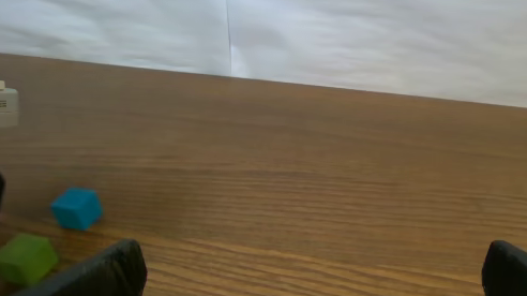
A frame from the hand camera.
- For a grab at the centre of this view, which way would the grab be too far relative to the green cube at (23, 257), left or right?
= right
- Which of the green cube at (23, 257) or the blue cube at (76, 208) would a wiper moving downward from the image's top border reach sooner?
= the blue cube
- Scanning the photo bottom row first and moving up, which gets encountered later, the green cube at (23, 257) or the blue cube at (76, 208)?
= the blue cube
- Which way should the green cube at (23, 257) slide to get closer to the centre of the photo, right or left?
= right
